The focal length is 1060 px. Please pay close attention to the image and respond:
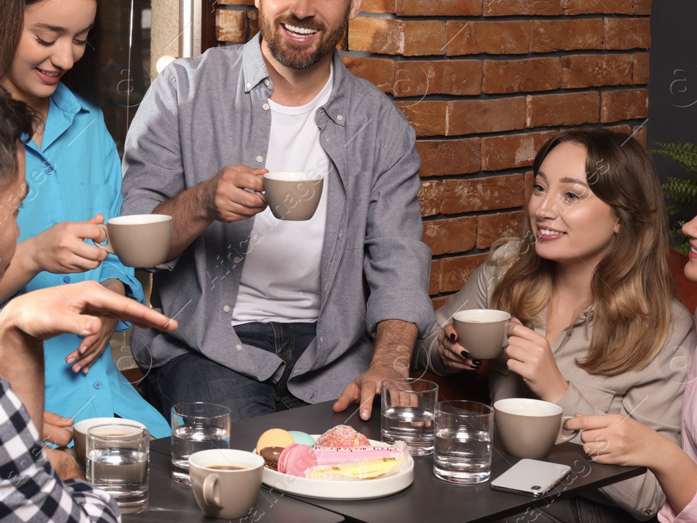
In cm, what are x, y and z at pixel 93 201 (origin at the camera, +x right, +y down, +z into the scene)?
(-61, -14, 250)

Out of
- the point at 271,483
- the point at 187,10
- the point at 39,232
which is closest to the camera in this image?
the point at 271,483

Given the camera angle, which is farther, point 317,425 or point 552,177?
point 552,177

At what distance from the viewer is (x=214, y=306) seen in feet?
8.76

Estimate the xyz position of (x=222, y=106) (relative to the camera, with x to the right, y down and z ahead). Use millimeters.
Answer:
(-331, -406, 2751)

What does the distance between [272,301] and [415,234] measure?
1.39 ft

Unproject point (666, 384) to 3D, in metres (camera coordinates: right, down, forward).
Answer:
(0.66, 0.26, 2.28)

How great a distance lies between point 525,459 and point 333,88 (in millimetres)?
1309

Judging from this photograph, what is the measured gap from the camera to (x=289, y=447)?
1.68 m

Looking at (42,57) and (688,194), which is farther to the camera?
(688,194)

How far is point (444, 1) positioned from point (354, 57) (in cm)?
31

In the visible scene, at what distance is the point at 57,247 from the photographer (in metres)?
1.93

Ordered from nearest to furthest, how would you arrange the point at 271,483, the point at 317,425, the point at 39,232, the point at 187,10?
the point at 271,483 < the point at 317,425 < the point at 39,232 < the point at 187,10

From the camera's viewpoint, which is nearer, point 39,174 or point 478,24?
point 39,174

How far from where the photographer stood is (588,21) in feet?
11.8

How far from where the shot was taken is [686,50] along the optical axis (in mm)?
3757

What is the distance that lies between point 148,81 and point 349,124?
0.72m

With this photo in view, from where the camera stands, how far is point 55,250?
1.94 m

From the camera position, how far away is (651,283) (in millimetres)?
2428

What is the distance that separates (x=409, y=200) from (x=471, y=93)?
555 mm

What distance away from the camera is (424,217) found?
10.4 ft

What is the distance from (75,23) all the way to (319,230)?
2.72 ft

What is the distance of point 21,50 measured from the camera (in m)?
2.28
